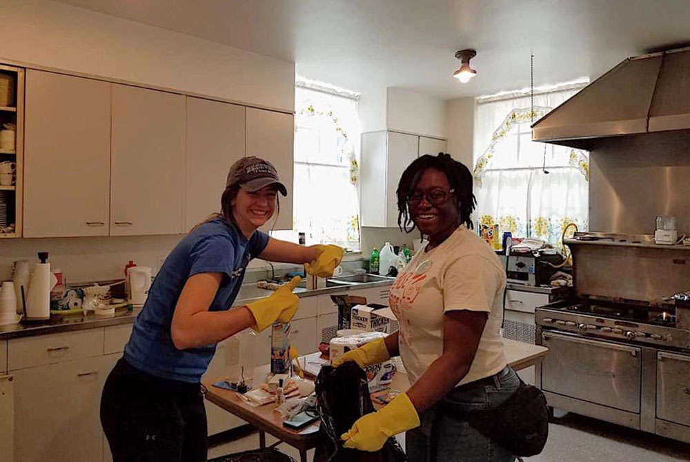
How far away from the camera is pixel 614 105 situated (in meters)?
3.54

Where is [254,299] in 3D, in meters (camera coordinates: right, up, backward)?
(-0.61, -0.47, -3.59)

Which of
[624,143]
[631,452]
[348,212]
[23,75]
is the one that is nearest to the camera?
[23,75]

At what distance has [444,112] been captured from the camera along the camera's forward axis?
18.0ft

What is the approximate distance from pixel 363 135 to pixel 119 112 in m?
2.45

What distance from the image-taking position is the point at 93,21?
10.1 ft

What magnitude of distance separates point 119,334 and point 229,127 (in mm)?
1544

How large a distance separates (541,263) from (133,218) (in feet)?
10.2

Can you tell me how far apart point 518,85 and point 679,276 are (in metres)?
2.10

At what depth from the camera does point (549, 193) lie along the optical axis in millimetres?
4762

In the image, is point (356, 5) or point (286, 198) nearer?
point (356, 5)

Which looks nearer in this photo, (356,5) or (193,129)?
(356,5)

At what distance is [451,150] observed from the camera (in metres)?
5.46

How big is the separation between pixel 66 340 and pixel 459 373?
2.19 metres

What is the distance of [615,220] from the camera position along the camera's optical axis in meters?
4.07

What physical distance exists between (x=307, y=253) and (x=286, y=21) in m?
1.73

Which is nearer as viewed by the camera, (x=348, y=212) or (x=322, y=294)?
(x=322, y=294)

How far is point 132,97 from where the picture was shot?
10.5 feet

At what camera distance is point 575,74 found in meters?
4.37

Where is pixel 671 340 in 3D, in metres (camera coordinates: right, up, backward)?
(1.99, -0.67, -3.22)

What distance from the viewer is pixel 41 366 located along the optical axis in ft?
8.73

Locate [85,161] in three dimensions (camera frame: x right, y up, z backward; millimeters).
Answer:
(-1473, 398, -3006)

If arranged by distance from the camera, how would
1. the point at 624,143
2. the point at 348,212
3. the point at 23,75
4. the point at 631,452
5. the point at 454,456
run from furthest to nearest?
the point at 348,212, the point at 624,143, the point at 631,452, the point at 23,75, the point at 454,456
